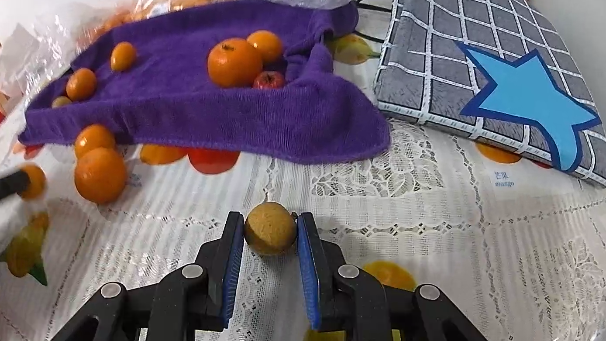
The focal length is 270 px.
Is the yellow-green fruit @ x=270, y=228 nearer to the camera than the red fruit @ x=268, y=80, or the other way round?
The yellow-green fruit.
Grasp planning: width of the yellow-green fruit @ x=270, y=228?
2.3 centimeters.
how far away is the red fruit @ x=268, y=80 from the yellow-green fruit @ x=270, y=228
11.1 centimeters.
